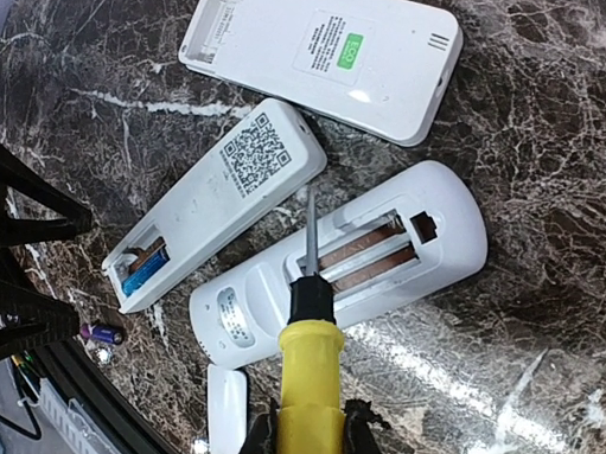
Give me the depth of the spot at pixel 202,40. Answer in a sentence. Its depth is about 19.0 cm.
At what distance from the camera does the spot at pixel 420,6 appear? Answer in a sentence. Its depth is about 13.4 cm.
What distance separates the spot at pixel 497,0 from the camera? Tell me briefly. About 13.4 cm from the camera.
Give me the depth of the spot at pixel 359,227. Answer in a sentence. The depth is 14.7 cm.
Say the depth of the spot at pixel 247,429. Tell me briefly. 19.8 cm, roughly.
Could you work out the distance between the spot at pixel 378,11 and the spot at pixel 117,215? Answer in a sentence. I'd say 19.7 cm.
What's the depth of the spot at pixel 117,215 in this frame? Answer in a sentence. Its depth is about 24.5 cm.
